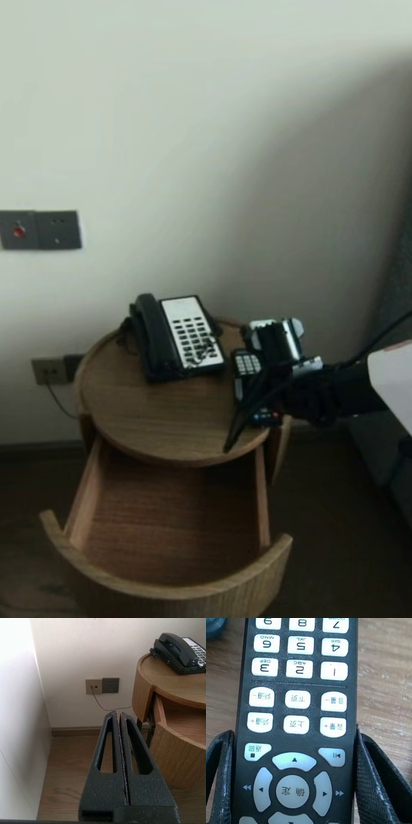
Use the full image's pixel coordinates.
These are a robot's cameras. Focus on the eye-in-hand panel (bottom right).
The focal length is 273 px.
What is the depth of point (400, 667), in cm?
16.3
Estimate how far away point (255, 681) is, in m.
0.098
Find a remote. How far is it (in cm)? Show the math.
Location: (298, 699)
Edge pixels: (233, 744), (354, 747)
Apparent size = sqrt((354 - 233)^2 + (747 - 744)^2) = 121 px
Real size ≈ 4.2 cm
Distance = focal length * real size / apparent size = 273 * 4.2 / 121 = 9.5 cm
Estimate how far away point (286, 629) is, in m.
0.101
